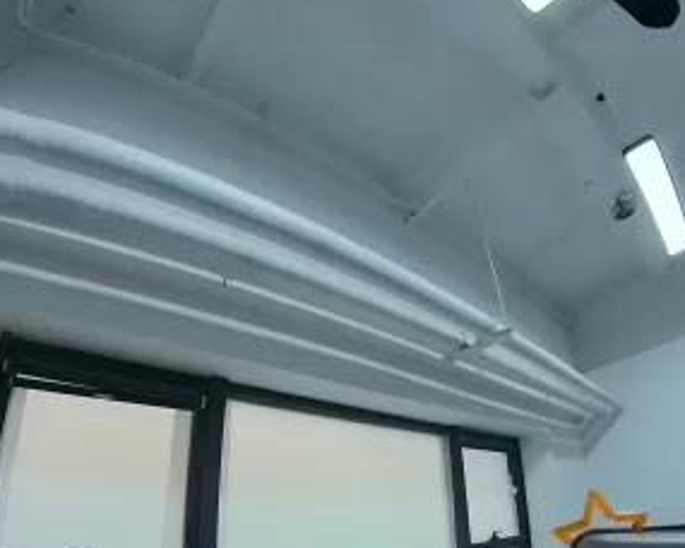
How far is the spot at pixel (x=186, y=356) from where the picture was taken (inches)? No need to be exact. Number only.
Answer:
52
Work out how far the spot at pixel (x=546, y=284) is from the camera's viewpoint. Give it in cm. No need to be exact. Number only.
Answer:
323
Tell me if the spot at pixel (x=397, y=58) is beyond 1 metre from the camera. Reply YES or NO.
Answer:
YES.
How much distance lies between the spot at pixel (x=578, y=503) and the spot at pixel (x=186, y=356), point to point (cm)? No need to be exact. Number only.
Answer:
338
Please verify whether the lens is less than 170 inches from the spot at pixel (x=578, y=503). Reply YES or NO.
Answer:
YES.
